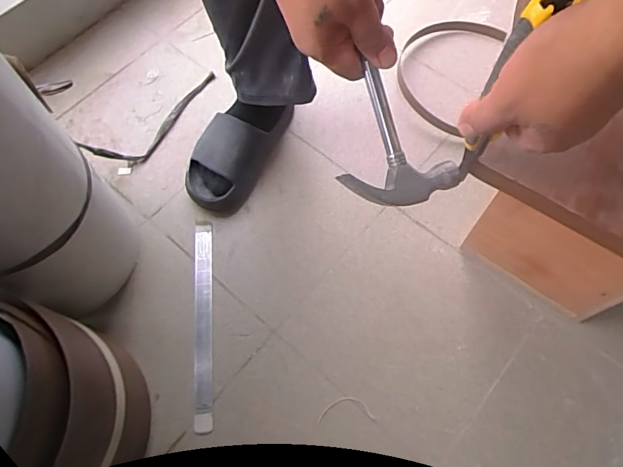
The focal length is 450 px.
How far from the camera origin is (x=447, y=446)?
2.069ft

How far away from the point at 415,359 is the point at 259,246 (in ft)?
1.016

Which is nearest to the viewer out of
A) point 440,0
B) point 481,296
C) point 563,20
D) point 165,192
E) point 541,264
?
point 563,20

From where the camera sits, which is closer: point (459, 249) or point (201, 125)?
point (459, 249)

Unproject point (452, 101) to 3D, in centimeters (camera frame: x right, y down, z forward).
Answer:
(27.6, -25.9, 87.5)

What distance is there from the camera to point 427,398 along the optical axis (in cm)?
65.8

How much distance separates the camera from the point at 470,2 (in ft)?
3.213

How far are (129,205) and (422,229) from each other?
1.666ft

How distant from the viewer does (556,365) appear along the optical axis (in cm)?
67.0

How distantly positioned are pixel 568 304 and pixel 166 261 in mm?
634

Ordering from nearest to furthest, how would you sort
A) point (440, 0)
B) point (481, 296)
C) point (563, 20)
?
point (563, 20)
point (481, 296)
point (440, 0)

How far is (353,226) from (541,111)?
532 mm

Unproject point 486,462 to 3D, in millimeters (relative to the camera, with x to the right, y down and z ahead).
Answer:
(244, 319, 623)

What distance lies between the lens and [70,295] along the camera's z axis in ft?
2.091

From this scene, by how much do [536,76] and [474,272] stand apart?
21.06 inches

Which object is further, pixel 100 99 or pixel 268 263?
pixel 100 99

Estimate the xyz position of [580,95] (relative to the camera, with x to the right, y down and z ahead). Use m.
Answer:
(0.142, -0.072, 0.236)

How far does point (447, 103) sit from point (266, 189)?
1.287 ft

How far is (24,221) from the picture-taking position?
49.9 centimetres

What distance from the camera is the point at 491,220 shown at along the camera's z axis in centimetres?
64.0

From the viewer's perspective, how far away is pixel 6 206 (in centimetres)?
47.0

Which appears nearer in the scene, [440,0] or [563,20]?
[563,20]

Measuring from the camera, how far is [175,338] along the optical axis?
710mm
